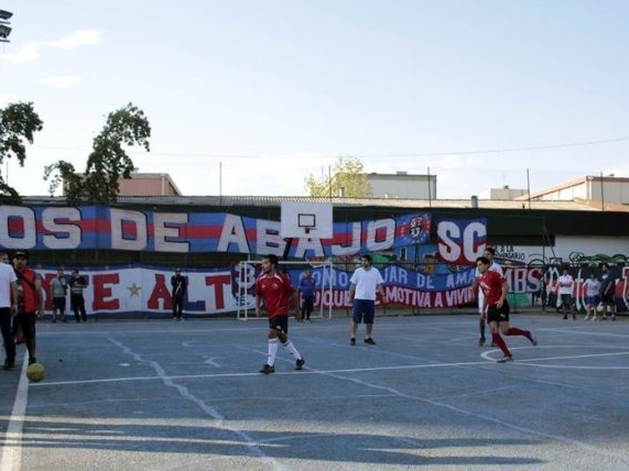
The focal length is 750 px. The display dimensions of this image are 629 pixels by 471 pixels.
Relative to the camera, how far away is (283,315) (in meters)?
11.6

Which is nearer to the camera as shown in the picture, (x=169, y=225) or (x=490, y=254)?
(x=490, y=254)

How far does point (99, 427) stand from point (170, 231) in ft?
78.1

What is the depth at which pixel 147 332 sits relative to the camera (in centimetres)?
2092

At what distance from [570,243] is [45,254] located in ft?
95.1

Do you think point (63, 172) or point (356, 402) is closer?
point (356, 402)

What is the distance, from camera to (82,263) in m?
29.1

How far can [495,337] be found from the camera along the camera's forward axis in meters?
12.7

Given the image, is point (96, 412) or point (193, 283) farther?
point (193, 283)

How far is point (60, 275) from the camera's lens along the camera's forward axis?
2650 cm

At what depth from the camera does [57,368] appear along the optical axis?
12.2 metres

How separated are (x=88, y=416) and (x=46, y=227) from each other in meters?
22.8

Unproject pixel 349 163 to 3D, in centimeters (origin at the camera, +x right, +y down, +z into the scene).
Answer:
(342, -698, 7198)

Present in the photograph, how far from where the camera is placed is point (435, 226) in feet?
121

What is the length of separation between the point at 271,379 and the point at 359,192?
61.2 metres

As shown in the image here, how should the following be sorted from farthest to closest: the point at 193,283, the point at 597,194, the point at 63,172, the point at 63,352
the point at 597,194
the point at 63,172
the point at 193,283
the point at 63,352

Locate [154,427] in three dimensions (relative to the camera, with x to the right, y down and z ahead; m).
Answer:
(-1.53, 1.85, 7.27)

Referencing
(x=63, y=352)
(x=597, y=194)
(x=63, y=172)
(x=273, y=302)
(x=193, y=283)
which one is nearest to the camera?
(x=273, y=302)

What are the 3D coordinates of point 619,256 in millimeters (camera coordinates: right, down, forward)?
(18289, 1289, 43794)

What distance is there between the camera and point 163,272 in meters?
28.6

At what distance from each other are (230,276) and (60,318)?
20.8 ft

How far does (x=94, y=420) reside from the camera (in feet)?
25.2

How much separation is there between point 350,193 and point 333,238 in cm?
3842
